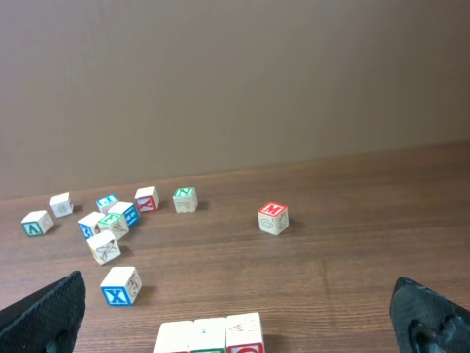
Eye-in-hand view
How far are the fingers' ends from the pale cube at (121, 284)?
A. 14.6 cm
B. 28.5 cm
B
